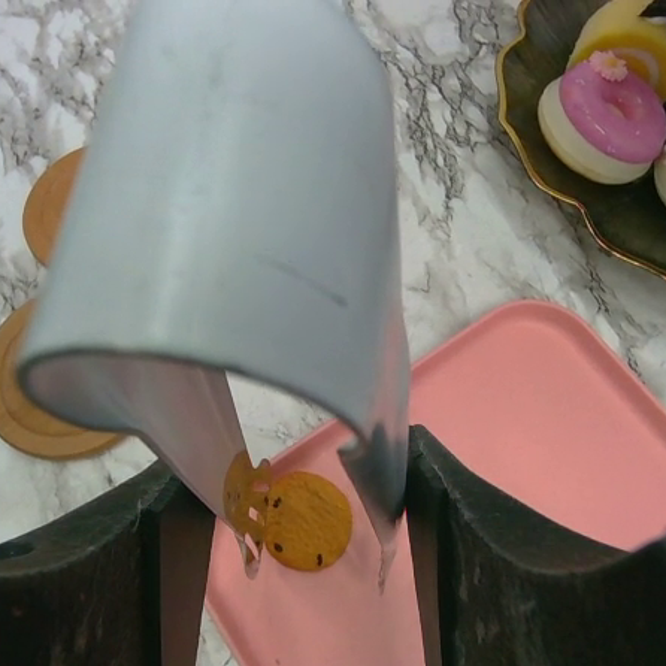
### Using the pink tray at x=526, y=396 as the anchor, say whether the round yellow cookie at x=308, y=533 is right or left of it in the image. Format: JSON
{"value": "left"}

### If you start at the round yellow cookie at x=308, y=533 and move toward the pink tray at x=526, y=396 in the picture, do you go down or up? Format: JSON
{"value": "up"}

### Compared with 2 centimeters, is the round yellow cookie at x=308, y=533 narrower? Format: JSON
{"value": false}

